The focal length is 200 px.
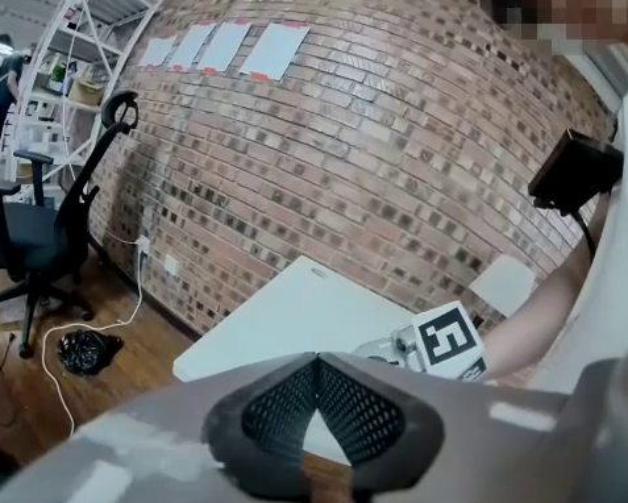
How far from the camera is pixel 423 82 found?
55.8 centimetres

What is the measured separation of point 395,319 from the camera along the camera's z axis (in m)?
0.594

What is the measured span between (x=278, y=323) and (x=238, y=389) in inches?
11.60

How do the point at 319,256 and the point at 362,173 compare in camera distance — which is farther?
the point at 319,256

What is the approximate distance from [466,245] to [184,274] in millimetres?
1267

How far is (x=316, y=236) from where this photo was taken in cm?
74.7

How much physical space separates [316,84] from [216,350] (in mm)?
882

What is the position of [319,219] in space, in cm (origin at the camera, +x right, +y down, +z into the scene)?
(2.0, -12.0, 73.4)

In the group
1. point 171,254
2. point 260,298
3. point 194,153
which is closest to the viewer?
point 260,298

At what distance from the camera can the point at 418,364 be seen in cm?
19.1

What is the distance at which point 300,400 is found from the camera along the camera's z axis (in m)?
0.083

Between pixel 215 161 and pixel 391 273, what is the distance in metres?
0.862

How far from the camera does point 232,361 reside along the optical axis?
0.227 m

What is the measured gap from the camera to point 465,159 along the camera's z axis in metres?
0.590

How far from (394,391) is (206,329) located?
1.136m

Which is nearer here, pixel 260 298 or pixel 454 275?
pixel 260 298

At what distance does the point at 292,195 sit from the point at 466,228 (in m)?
0.667

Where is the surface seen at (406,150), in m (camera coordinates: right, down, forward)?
(0.328, -0.359, 0.629)

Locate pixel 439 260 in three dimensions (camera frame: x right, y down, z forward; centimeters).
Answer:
(46.9, 3.2, 67.8)

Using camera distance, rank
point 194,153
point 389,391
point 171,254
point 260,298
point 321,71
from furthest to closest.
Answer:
point 171,254 → point 194,153 → point 321,71 → point 260,298 → point 389,391

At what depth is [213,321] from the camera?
36.42 inches

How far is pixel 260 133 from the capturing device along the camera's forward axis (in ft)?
2.327

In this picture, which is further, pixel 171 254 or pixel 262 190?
pixel 171 254
